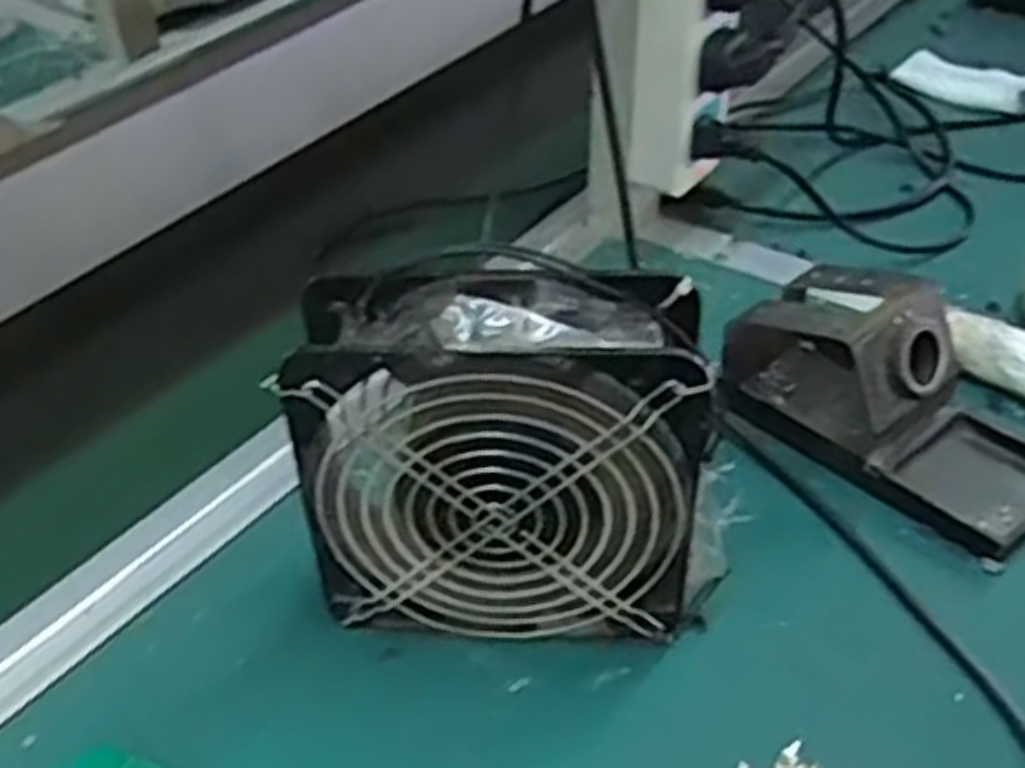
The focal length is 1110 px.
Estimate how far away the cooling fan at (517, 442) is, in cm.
43.3
